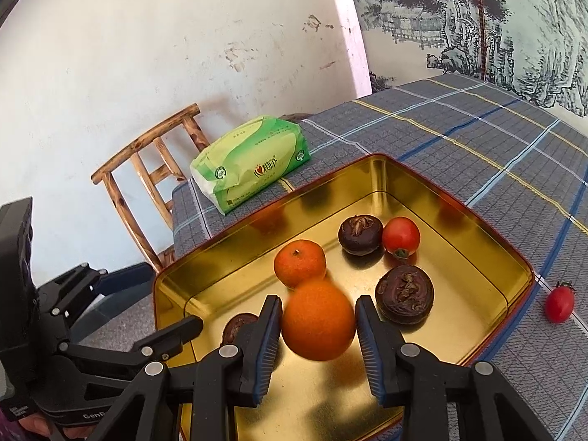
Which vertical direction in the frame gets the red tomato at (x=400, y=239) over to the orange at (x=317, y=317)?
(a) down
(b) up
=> a
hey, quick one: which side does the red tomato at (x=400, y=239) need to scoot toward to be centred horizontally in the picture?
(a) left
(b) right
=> a
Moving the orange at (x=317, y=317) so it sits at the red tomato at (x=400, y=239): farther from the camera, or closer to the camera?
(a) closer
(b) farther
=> b
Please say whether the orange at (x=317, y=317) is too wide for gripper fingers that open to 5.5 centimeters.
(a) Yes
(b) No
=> b
